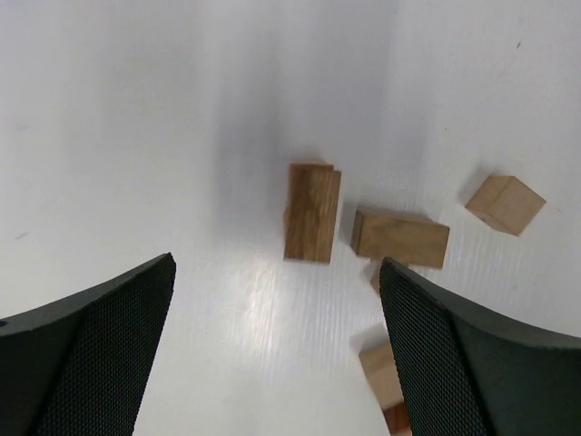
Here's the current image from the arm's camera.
- Quick one: fingertip distance to the tan cube near (505,203)?
- 172mm
- How far ahead of the fingertips, along the approach axis, is the longer block near (313,183)?
- 74mm
- How far to the side of the end effector does the longer block near (313,183) lie?
- 20mm to the right
